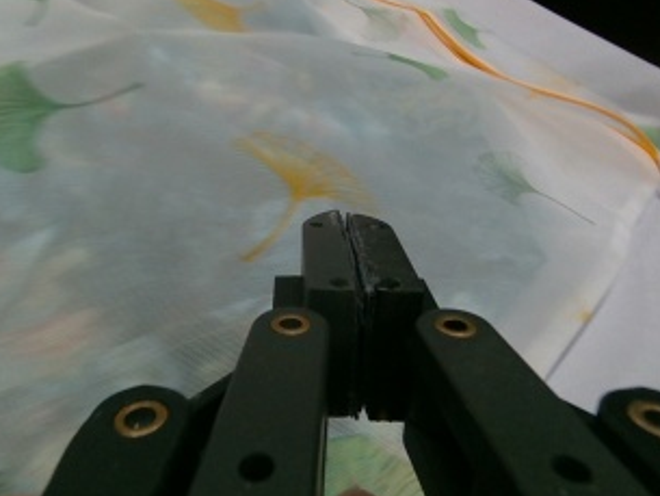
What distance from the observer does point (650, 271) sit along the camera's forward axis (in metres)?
0.257

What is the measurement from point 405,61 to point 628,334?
0.197 m

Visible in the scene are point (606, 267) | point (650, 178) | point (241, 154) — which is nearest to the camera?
point (241, 154)

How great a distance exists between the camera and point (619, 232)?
0.270m

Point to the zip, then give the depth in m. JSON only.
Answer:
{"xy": [533, 87], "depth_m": 0.366}

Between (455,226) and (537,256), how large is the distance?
0.043 meters

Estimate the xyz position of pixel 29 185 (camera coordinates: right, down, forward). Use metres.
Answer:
(-0.109, -0.023, 0.162)

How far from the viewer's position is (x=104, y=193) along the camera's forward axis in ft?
0.545

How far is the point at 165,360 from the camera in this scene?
0.141m

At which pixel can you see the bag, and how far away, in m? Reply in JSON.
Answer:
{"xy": [165, 202], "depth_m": 0.170}

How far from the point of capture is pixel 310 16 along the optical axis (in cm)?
30.7

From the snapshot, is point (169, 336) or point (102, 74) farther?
point (102, 74)

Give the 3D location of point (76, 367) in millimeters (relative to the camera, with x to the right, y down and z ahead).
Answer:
(-75, 35, 133)

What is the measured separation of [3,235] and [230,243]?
0.076 m

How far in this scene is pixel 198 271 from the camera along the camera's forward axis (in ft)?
0.523

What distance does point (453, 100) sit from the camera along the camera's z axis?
299 mm

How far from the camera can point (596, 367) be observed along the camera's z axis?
0.662 ft

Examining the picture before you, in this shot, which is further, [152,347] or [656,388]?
[656,388]

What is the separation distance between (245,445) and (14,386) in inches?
4.64
